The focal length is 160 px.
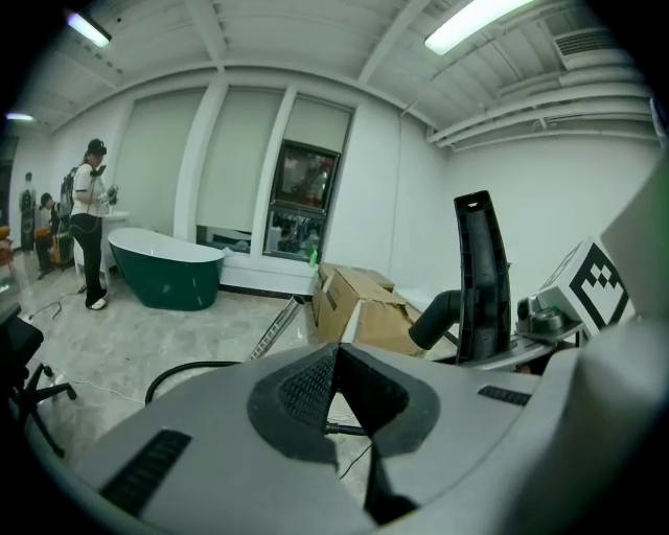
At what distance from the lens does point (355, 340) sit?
803 mm

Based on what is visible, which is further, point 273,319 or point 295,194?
point 295,194

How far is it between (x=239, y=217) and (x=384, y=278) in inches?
71.25

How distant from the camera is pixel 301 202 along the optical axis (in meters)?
1.879

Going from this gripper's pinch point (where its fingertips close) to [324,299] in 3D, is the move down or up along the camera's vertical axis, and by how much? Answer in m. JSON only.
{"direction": "down", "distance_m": 0.211}

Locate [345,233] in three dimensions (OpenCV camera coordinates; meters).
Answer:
(0.099, -0.361, 1.813)

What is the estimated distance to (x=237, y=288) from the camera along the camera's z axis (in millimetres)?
1694

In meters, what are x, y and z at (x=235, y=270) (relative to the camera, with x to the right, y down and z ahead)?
(-1.165, 0.066, 1.634)

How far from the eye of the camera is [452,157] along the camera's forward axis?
1.789 m

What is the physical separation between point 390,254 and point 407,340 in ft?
4.221

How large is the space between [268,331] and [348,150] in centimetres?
193.2

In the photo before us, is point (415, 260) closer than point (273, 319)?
No

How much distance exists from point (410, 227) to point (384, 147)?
1.080 meters

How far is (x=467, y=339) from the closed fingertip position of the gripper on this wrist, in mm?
127

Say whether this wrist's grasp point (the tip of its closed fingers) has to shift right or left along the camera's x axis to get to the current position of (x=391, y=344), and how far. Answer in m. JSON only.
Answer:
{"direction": "right", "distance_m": 0.328}

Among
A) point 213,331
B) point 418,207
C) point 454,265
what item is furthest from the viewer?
point 418,207

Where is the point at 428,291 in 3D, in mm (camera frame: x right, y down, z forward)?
(1115, 327, 1761)

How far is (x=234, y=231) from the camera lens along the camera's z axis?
200.7cm

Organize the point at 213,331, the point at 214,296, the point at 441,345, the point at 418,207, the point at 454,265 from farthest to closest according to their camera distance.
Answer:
the point at 418,207, the point at 454,265, the point at 441,345, the point at 214,296, the point at 213,331

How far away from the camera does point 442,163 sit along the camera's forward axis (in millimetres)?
1872

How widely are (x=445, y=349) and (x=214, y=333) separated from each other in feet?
7.516

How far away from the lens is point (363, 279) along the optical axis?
1.118 metres

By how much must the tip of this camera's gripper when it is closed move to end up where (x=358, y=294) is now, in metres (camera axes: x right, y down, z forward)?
(0.101, 0.100, 0.690)

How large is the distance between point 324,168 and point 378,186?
0.721 metres

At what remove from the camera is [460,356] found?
116 mm

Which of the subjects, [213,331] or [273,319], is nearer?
[213,331]

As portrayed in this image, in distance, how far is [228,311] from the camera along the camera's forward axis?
1.344 metres
